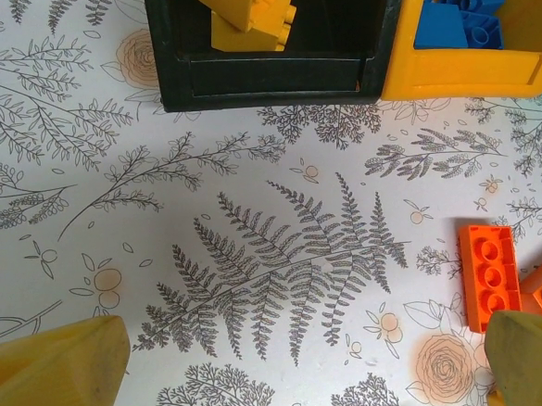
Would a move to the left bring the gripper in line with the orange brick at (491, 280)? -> no
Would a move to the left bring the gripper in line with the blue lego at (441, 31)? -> no
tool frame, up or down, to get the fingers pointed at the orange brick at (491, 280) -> You'd move down.
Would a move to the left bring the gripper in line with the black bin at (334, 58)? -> no
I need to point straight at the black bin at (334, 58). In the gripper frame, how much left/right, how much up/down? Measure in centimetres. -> It's 1.6 centimetres right and 5.5 centimetres up.
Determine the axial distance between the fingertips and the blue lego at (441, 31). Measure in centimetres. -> The blue lego at (441, 31) is 17.6 centimetres ahead.
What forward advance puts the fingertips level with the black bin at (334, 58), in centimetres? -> 13.4 centimetres in the pointing direction.
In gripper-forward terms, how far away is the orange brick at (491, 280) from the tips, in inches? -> Roughly 4.4 inches ahead of the tips.
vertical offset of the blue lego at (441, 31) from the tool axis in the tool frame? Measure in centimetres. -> The gripper should go 6.8 centimetres up.
